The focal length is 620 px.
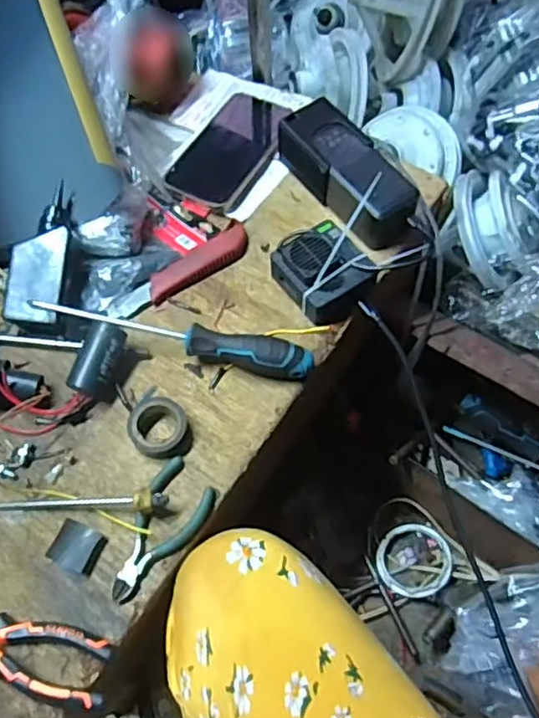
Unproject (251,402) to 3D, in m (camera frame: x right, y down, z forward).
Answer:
(-0.017, 0.040, 0.552)

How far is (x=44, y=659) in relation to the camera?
45.2 centimetres

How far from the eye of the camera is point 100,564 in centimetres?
48.4

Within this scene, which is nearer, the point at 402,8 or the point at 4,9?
the point at 4,9

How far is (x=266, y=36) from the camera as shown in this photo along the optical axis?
709 mm

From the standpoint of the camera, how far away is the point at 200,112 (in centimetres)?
72.7

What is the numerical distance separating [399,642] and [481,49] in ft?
2.33

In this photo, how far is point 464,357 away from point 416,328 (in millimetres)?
58

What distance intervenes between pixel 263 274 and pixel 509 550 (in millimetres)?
481

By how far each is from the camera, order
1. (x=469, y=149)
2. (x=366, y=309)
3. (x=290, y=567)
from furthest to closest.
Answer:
(x=469, y=149) → (x=366, y=309) → (x=290, y=567)

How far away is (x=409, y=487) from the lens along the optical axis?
0.77 m

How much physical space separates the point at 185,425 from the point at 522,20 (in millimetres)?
578

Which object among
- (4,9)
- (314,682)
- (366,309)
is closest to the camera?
(314,682)

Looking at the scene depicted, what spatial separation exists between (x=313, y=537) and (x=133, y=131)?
1.706ft

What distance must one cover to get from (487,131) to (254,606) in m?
0.56

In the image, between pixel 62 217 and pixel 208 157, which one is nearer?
pixel 62 217

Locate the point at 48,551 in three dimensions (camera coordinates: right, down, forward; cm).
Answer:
(-17.8, 15.5, 48.5)

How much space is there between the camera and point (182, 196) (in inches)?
25.93

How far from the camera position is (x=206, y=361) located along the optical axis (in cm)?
57.1

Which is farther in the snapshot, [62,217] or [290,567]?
[62,217]

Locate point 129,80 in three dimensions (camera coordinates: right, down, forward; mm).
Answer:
(-148, -290, 666)

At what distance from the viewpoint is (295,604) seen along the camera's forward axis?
1.477 feet

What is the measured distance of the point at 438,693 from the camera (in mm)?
708
